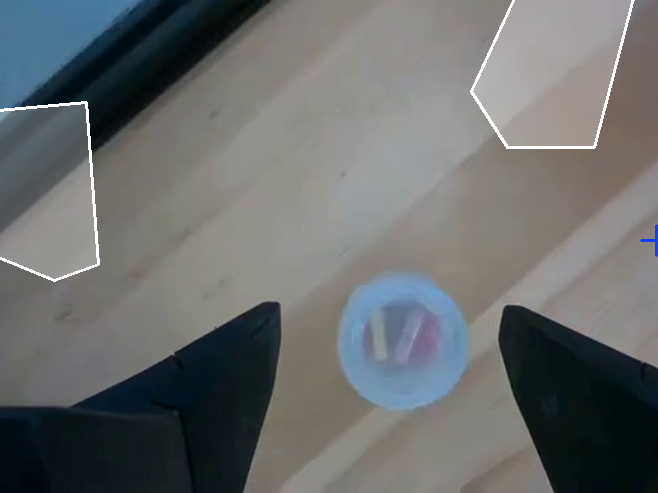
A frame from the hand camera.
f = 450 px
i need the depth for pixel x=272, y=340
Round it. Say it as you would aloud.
ten centimetres
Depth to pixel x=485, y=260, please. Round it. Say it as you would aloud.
sixteen centimetres
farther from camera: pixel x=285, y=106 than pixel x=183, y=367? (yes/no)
yes
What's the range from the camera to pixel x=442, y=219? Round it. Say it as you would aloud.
seventeen centimetres
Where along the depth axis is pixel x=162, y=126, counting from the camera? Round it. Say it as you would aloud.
eighteen centimetres
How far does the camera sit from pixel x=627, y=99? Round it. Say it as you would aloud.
sixteen centimetres
